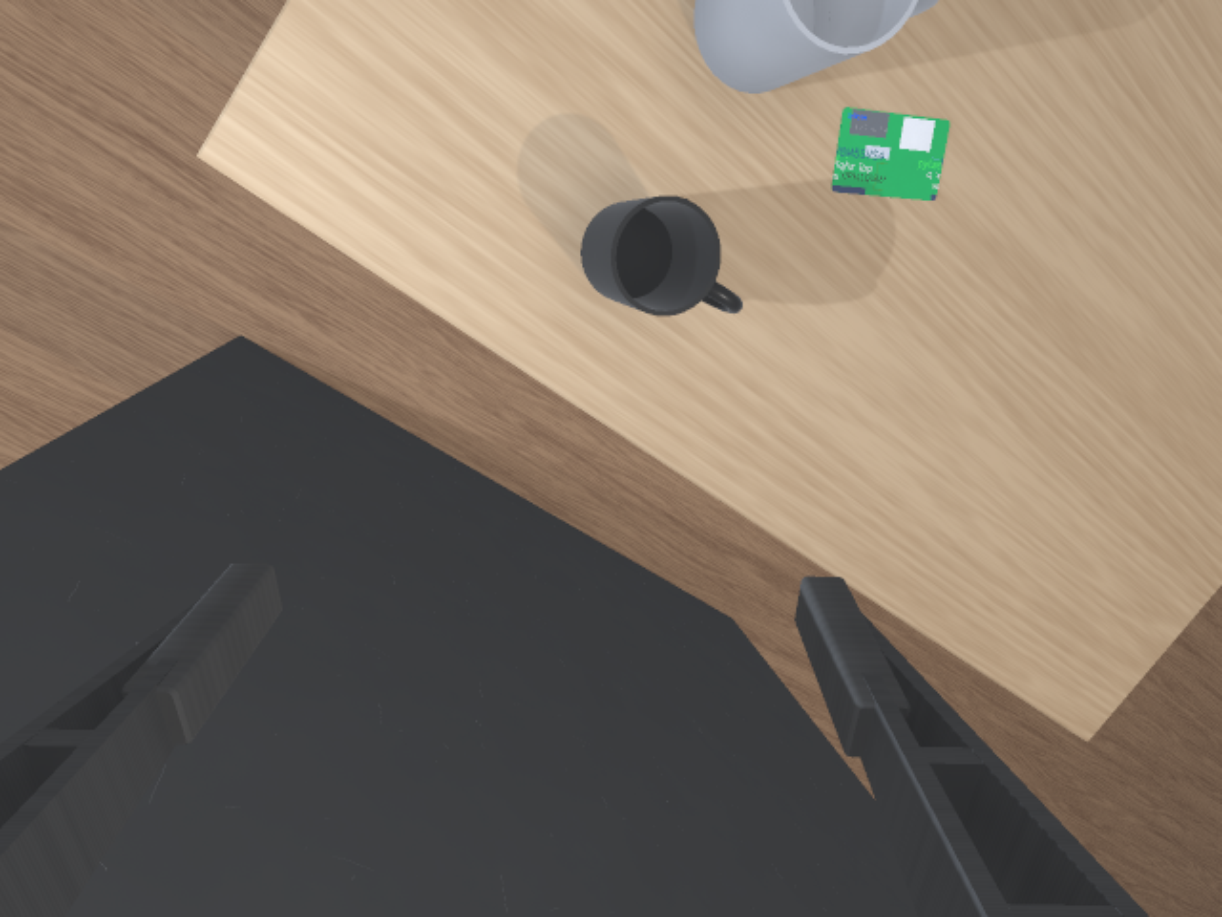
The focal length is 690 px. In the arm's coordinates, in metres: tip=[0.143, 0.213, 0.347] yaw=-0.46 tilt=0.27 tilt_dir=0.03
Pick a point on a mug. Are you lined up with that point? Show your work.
Mug: pixel (655, 256)
Spot straight below the gripper: (456, 323)
Error right in the image ≈ 0.133 m
Error up in the image ≈ 0.045 m
Image right, in the arm's axes = (cos(yaw), sin(yaw)) = (cos(-0.46), sin(-0.46)) = (0.896, -0.444)
Image up, in the arm's axes = (-sin(yaw), cos(yaw)) = (0.444, 0.896)
Move = error right × image right + error up × image up = 0.133 × (0.896, -0.444) + 0.045 × (0.444, 0.896) = (0.139, -0.019) m
Goal = tip + move = (0.143, 0.213) + (0.139, -0.019) = (0.282, 0.194) m
Distance to move = √(0.139² + (-0.019)²) = 0.140 m
Lined up (within 0.02 m)? 0.140 ≥ 0.02, so no
